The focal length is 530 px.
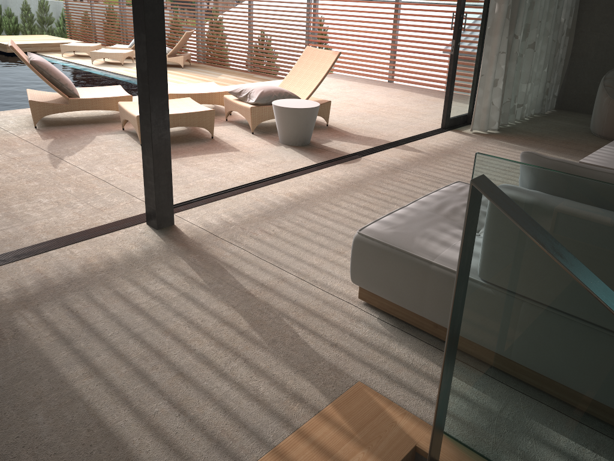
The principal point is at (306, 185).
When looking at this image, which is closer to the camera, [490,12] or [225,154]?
[225,154]

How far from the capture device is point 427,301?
222 cm

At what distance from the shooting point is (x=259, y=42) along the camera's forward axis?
11.5m

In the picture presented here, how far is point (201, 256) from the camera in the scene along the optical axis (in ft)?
9.60

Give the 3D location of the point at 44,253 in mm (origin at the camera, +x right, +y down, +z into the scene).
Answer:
(-1428, 364, 2883)

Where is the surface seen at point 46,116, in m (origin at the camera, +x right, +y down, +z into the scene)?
(-2.92, -0.78, 5.94)

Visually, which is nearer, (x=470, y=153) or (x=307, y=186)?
(x=307, y=186)

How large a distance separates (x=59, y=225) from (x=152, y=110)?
0.98m

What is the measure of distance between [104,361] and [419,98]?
6763 mm

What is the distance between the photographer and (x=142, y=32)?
2.85 m

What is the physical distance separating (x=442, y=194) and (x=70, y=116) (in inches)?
186

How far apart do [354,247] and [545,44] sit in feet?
17.7

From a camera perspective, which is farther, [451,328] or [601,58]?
[601,58]

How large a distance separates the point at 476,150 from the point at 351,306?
3.24 meters

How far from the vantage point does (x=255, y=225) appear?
333 centimetres

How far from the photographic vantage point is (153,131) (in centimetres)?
302

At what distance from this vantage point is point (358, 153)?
4.99 m

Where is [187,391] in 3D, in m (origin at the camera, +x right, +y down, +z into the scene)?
(-0.43, 0.75, 1.93)

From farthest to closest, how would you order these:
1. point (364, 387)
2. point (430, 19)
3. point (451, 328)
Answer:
point (430, 19) → point (364, 387) → point (451, 328)

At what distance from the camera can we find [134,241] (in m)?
3.06

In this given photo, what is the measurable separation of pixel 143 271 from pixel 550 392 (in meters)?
1.98

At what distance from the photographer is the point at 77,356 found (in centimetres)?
209

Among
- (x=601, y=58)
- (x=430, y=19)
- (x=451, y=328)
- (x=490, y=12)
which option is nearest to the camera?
(x=451, y=328)
